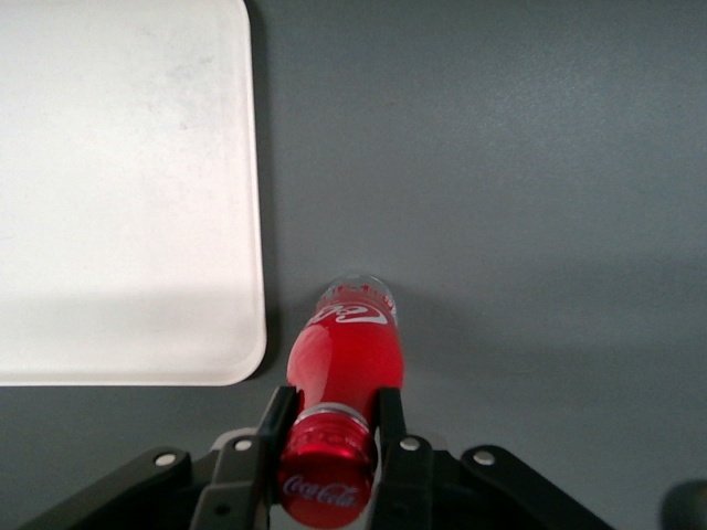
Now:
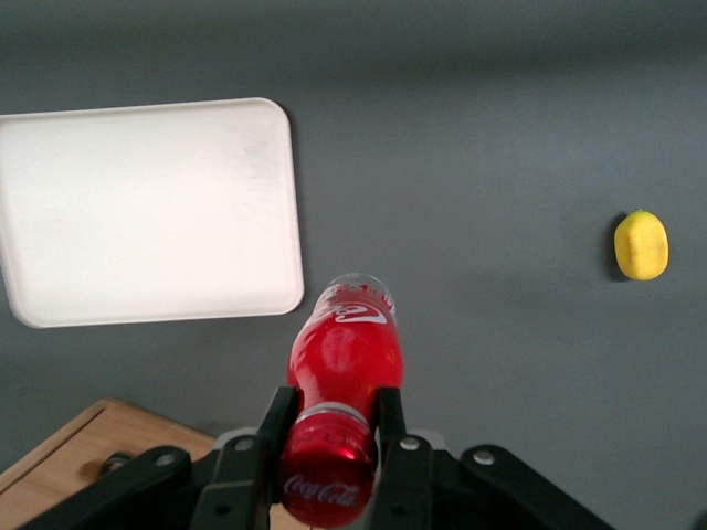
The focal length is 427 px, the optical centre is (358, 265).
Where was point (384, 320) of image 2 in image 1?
moved
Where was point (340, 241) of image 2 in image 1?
[341, 253]
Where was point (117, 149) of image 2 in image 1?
out of view
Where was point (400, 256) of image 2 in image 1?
[453, 287]
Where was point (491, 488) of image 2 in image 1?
on the gripper
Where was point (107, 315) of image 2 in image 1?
out of view
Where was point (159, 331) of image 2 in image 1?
[5, 404]
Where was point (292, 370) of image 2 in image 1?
moved
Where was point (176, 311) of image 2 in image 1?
[36, 369]
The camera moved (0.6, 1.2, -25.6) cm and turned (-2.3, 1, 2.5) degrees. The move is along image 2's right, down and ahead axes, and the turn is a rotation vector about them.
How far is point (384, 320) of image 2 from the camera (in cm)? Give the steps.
Match in image 1: it moved, so can't triangulate
Estimated depth ~ 18.8 cm
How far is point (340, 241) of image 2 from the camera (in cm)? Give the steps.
Match in image 1: (341, 253)
Lens distortion: small
Corrected for the turn = (341, 253) rotated by (2.3, -1, -2.5) degrees = (333, 237)
Parallax in x = 333 - 340 = -7 px, too small to triangulate
Estimated depth ~ 54.2 cm
